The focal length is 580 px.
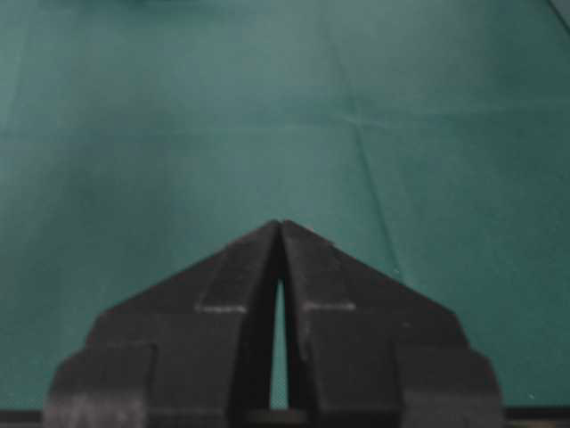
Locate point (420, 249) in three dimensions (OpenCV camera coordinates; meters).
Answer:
(0.083, 0.016, 0.344)

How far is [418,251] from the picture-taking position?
13.50 inches

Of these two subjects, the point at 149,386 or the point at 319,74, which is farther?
the point at 319,74

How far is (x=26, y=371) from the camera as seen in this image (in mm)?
282

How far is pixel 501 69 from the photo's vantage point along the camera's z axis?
1.517ft

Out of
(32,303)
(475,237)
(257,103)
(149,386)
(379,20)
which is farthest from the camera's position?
(379,20)

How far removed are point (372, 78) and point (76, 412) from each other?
0.403 metres

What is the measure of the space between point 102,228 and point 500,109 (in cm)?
29.6

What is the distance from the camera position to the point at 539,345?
309mm

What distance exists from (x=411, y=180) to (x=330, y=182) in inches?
2.12

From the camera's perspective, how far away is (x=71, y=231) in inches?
13.22

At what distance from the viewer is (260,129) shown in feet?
1.313

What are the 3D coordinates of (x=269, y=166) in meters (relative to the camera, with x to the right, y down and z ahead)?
(-0.008, -0.037, 0.379)

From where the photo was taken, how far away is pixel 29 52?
1.431ft

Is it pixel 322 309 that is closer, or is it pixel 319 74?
pixel 322 309

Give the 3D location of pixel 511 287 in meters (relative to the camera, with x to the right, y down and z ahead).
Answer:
(0.132, 0.037, 0.332)

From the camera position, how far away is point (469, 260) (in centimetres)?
34.1

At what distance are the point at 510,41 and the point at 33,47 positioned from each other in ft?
1.264

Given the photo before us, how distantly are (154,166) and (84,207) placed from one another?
5.2 centimetres

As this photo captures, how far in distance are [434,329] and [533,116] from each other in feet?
1.294

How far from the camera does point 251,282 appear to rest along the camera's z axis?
0.354ft

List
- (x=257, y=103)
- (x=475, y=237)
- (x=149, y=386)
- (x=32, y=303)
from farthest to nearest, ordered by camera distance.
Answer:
(x=257, y=103) > (x=475, y=237) > (x=32, y=303) > (x=149, y=386)

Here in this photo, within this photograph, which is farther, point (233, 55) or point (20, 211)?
point (233, 55)
